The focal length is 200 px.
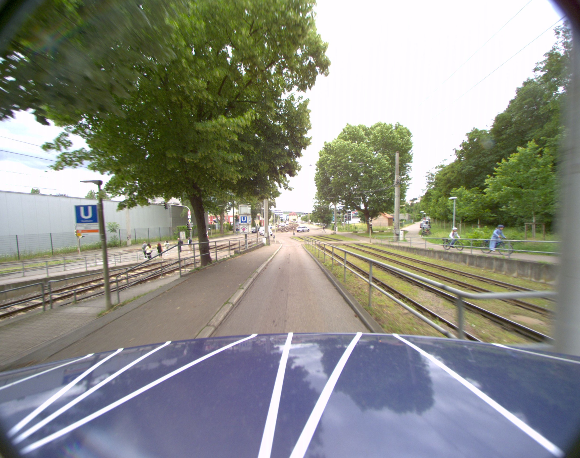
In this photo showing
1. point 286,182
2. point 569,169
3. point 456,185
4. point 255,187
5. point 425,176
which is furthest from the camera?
point 425,176

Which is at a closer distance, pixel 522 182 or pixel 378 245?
pixel 522 182

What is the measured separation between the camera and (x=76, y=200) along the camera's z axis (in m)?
27.1

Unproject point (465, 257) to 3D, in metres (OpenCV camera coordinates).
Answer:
(10.16, 1.55, 11.89)

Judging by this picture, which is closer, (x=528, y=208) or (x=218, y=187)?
(x=218, y=187)

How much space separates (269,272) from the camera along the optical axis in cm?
805

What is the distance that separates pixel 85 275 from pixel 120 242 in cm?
1993

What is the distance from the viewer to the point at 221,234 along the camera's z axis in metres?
50.9

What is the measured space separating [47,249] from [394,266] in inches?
1457

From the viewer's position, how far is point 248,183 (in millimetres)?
8800

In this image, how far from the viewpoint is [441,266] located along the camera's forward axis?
40.6ft

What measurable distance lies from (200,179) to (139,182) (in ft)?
6.56

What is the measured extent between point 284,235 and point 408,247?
28.0 metres

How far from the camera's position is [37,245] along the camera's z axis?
23243 mm

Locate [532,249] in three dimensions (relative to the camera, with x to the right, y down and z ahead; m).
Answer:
(13.45, 1.03, 11.35)

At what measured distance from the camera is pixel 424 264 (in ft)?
42.9

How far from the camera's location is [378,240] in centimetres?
2868

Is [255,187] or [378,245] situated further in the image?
[378,245]

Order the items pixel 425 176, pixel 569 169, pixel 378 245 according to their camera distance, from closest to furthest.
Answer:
pixel 569 169, pixel 378 245, pixel 425 176

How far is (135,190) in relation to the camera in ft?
24.0

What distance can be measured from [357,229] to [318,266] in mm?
47433

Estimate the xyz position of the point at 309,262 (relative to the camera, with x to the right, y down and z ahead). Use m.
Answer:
(0.97, 1.63, 10.76)

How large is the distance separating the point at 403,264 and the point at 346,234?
29634mm
